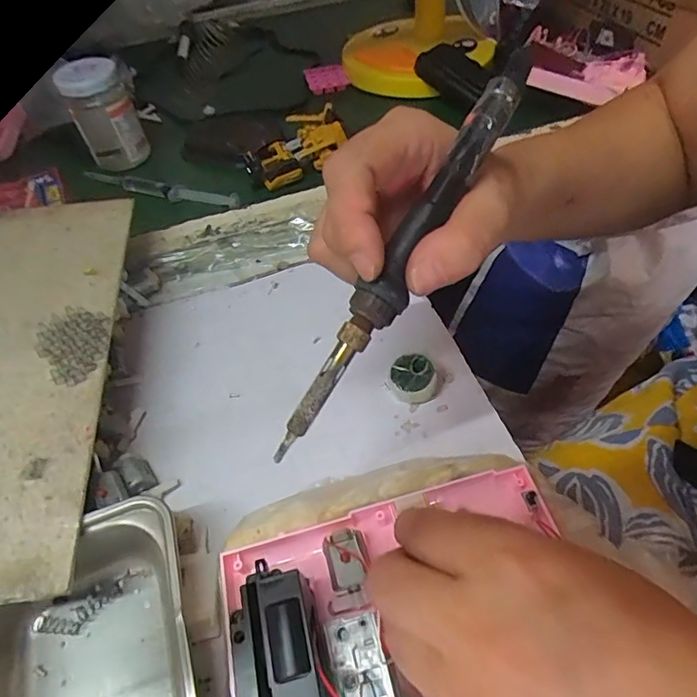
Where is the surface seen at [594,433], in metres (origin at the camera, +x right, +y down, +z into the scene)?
(0.200, 0.069, 0.390)

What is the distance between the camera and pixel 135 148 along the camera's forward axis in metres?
0.522

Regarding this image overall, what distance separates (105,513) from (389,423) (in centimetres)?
17.5

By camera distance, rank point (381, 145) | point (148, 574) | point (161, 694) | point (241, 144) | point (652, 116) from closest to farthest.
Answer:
point (381, 145) < point (161, 694) < point (148, 574) < point (652, 116) < point (241, 144)

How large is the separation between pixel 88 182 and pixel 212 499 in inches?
15.47

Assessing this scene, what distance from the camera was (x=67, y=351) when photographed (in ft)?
1.018

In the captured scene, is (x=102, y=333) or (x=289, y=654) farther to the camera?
(x=102, y=333)

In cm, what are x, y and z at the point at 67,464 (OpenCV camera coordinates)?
(-15.7, 6.5, 26.9)

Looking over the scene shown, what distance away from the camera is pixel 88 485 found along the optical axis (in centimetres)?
27.3

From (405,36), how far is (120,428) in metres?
0.628

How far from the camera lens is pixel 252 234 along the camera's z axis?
0.432 meters

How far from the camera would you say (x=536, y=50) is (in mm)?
532

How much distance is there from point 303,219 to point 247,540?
283mm

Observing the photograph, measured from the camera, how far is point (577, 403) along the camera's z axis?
2.409ft

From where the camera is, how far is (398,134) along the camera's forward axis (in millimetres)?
189

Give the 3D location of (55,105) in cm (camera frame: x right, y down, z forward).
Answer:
(-33.3, -27.6, 54.7)

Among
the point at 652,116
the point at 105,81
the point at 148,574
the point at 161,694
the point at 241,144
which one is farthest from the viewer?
the point at 241,144

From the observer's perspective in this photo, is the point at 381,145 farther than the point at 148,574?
No

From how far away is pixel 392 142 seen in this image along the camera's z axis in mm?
186

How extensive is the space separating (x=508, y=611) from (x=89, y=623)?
0.232m

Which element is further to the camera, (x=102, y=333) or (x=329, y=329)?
(x=329, y=329)

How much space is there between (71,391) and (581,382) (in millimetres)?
648

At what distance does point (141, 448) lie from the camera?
1.070 ft
